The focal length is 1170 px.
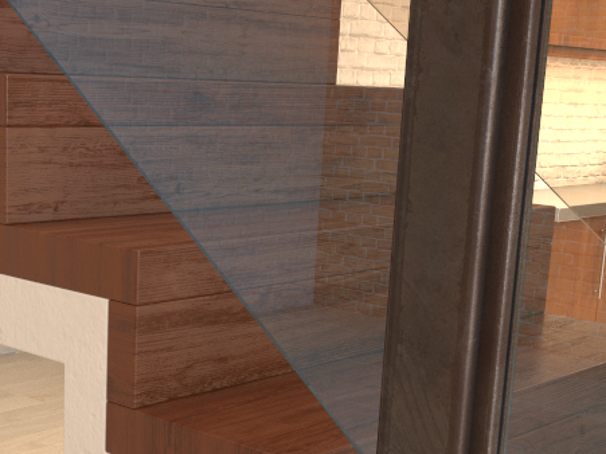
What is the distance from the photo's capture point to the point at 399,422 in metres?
1.13

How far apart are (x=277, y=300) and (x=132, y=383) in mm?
220

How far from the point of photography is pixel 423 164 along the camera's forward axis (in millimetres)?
1096

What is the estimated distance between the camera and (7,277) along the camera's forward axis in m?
1.50

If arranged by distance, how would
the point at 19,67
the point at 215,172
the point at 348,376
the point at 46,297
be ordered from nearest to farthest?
1. the point at 348,376
2. the point at 215,172
3. the point at 46,297
4. the point at 19,67

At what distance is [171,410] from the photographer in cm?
137

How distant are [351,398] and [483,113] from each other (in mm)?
335

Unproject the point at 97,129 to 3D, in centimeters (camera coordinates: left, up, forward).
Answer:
(28, 13, 159)

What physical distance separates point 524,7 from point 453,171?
15 centimetres

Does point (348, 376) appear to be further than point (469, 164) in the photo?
Yes

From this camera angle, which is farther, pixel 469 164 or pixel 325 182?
pixel 325 182

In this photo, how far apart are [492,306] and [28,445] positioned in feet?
12.7

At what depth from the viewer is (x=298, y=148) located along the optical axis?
124 centimetres

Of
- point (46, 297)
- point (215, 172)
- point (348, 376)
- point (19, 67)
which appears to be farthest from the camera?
point (19, 67)

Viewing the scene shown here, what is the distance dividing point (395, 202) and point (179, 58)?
34 centimetres

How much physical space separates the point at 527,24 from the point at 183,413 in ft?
1.96

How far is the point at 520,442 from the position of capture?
3.57ft

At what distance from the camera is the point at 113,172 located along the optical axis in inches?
63.9

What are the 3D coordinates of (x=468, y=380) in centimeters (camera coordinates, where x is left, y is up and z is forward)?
(-15, -14, 109)

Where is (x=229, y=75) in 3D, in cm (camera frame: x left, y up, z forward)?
(8, 16, 129)

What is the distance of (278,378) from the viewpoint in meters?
1.55

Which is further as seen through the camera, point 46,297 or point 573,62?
point 46,297

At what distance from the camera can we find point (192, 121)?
52.5 inches
